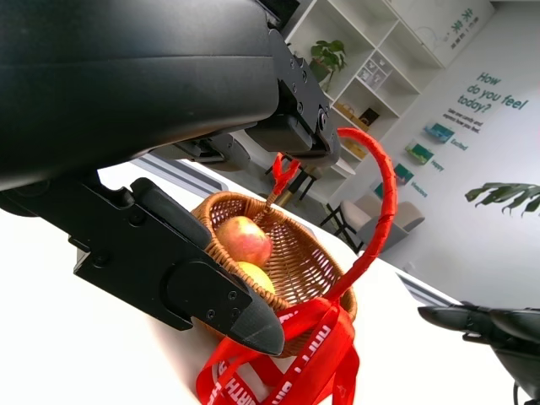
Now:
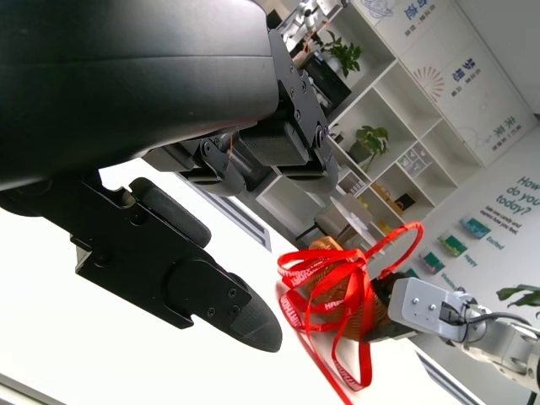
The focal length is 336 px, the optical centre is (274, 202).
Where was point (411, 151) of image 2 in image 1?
[370, 62]
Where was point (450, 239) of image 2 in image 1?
[417, 147]
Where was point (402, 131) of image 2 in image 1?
[359, 41]
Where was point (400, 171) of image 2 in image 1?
[361, 85]
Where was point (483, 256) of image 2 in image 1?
[448, 159]
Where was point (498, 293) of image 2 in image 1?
[466, 195]
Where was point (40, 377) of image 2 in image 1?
out of view
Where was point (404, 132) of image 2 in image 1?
[361, 42]
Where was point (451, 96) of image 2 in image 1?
out of view
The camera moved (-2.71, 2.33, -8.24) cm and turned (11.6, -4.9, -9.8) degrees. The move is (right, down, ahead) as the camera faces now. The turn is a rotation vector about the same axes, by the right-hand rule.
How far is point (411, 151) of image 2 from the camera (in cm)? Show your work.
In image 1: (370, 62)
Lens distortion: small
Corrected for the turn = (370, 62) rotated by (-11.6, 4.9, 9.8) degrees = (412, 153)
Disparity in y = 153 - 151 = 2 px, too small to triangulate
Estimated depth ~ 387.3 cm
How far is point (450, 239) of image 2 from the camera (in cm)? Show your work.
In image 1: (417, 147)
Lens distortion: small
Corrected for the turn = (417, 147) rotated by (-11.6, 4.9, 9.8) degrees = (453, 243)
Disparity in y = 243 - 239 = 4 px, too small to triangulate
Estimated depth ~ 344.9 cm
